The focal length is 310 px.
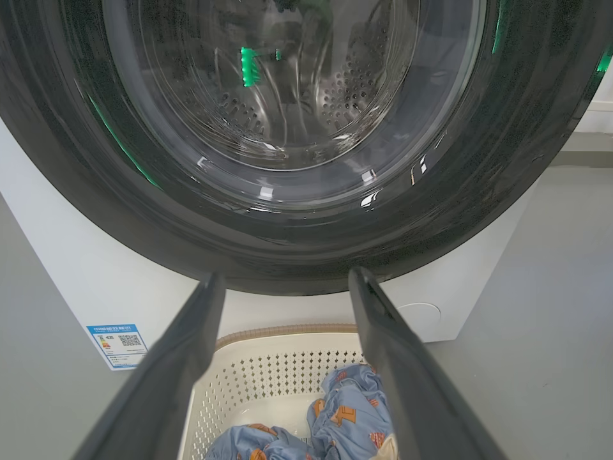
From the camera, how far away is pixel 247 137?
1.079 ft

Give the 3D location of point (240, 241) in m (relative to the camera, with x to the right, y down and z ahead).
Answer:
(-0.066, 0.012, 0.318)

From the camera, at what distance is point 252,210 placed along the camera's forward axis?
1.060 feet

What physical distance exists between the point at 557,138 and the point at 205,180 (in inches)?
12.52

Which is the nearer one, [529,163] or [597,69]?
[597,69]

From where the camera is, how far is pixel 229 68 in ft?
0.955

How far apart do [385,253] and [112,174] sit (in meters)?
0.273

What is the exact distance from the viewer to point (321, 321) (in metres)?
0.454

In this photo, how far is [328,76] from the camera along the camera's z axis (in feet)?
0.999

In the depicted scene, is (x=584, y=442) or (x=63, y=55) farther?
(x=584, y=442)

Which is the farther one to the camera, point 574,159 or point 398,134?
point 574,159

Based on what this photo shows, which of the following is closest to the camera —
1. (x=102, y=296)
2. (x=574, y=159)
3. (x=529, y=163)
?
(x=529, y=163)

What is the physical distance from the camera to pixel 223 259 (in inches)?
12.72

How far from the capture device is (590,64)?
0.231 m

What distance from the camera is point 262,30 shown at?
276mm

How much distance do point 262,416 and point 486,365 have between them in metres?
0.374

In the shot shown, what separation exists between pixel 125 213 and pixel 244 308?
0.199 m

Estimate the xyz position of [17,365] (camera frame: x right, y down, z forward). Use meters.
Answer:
(-0.482, 0.228, 0.495)

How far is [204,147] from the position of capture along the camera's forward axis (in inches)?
12.25

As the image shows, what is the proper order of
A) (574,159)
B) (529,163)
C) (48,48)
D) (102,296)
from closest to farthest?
(48,48) < (529,163) < (102,296) < (574,159)

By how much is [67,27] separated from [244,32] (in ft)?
0.453

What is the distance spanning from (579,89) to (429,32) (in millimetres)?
127

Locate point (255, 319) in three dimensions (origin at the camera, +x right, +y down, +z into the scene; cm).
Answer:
(-6.9, 12.3, 43.5)
